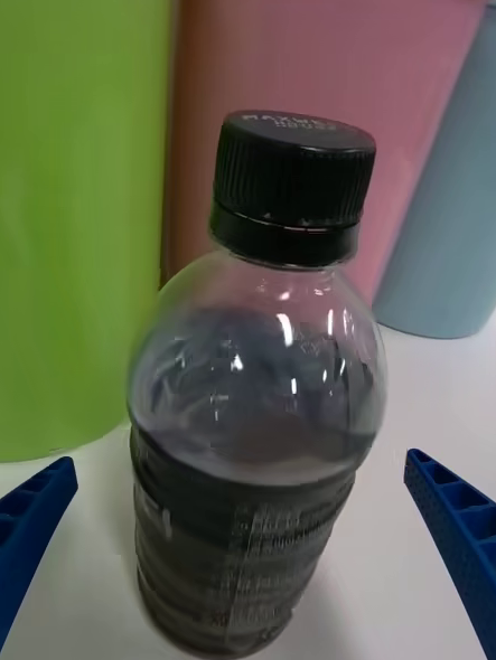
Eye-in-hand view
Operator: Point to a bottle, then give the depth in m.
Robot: (259, 430), 0.094 metres
